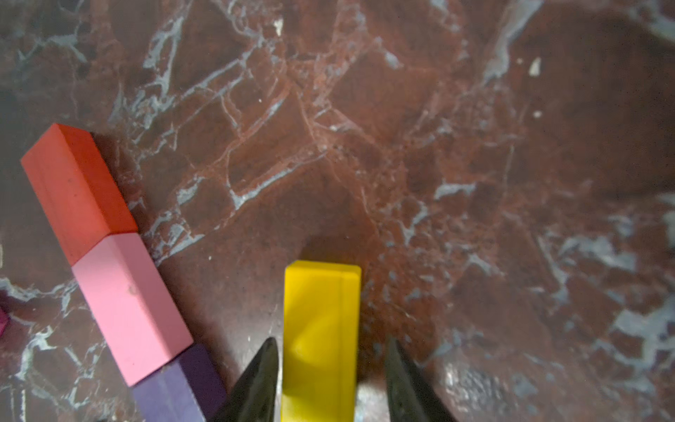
<question>the move, not forward, that aims the claw at the yellow block at (321, 336) in centimetres?</question>
<answer>left 0.4 / up 0.9</answer>
<question>the move, not forward, that aims the claw at the red bar at (78, 190) in centimetres?</question>
<answer>left 11.9 / up 4.7</answer>
<question>the move, not forward, that aims the claw at the pink bar at (131, 306) in centimetres?</question>
<answer>left 9.0 / up 0.4</answer>
<question>the move, not forward, that aims the claw at the purple cube at (175, 391) in centimetres?</question>
<answer>left 6.8 / down 2.4</answer>
<question>Ignoring left-right and up-down, how far ahead of the fingers along the approach axis is the pink bar at (131, 306) in centimetres? Leave out the unit.</question>
<answer>1.5</answer>
<question>how far is the red bar at (78, 190) in front of gripper along the direction its pointing
Measure in centimetres. Leave out the unit.</question>
<answer>4.0</answer>
